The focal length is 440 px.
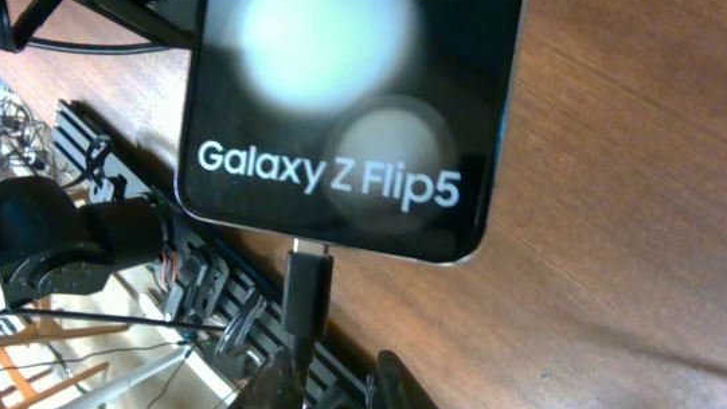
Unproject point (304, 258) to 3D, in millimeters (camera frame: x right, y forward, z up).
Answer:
(-13, 97, -12)

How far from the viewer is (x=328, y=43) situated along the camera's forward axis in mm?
90

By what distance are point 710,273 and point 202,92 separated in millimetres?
267

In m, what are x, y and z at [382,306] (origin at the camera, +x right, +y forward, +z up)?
(0.014, 0.334, -0.078)

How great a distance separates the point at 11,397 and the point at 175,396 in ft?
3.668

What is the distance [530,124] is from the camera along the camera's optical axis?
0.267 m

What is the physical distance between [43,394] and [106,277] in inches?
89.60

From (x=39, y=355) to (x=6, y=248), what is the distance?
2580 mm

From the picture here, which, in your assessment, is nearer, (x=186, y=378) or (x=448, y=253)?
(x=448, y=253)

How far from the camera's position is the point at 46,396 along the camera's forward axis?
1.975 meters

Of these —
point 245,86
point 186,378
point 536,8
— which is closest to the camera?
point 245,86

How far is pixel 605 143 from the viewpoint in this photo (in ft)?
0.822

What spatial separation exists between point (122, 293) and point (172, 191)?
1.737m

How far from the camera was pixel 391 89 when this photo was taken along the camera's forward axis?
0.088m

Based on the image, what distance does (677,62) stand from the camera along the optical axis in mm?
231

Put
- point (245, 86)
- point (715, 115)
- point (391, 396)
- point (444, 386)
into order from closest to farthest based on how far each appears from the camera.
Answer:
point (391, 396), point (245, 86), point (715, 115), point (444, 386)

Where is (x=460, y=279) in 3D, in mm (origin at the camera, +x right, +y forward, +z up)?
(66, 302, -51)

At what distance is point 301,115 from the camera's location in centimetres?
9.1

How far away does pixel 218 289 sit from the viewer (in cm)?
37.6

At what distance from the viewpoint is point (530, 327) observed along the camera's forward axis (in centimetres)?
28.5

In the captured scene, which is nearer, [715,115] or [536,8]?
[715,115]

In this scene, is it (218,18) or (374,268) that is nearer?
(218,18)

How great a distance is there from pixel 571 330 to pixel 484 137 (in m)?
0.234
